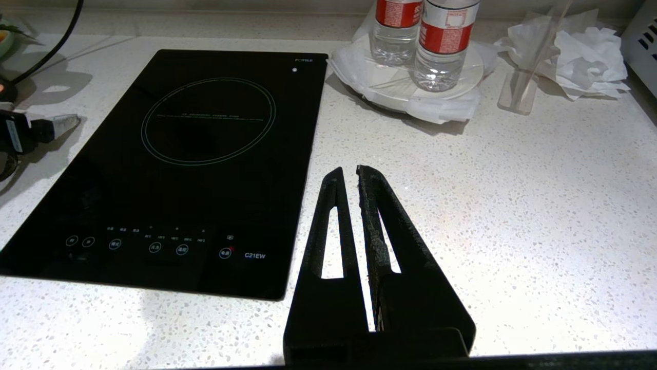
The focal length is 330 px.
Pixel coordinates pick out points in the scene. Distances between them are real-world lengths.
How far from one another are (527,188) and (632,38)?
33.8cm

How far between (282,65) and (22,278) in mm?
436

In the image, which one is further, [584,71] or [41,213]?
[584,71]

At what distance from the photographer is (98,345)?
296 millimetres

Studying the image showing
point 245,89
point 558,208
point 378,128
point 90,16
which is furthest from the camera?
point 90,16

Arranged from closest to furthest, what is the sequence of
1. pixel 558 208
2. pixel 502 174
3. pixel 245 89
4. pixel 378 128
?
1. pixel 558 208
2. pixel 502 174
3. pixel 378 128
4. pixel 245 89

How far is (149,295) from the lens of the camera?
0.322 meters

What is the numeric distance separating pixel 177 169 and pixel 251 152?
0.309ft

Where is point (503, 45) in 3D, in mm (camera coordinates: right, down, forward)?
(296, -242, 557)

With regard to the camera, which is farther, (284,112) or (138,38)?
(138,38)

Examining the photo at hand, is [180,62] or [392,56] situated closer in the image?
[392,56]

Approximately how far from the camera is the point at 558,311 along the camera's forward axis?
1.004 ft

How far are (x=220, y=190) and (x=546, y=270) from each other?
36.3 cm

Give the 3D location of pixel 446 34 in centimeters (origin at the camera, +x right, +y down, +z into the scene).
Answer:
(13.9, -18.2, 39.1)

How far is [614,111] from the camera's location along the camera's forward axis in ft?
1.567

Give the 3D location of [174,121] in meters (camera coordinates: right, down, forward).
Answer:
(-0.223, -0.096, 0.473)

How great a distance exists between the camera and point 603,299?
312 mm

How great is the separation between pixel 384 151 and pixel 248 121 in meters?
0.195

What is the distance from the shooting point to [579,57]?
47.9 centimetres

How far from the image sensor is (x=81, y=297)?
32.3 cm

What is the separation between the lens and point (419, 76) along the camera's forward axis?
0.459m

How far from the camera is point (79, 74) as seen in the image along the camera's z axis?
22.04 inches

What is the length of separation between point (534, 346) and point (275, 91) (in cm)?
44.7
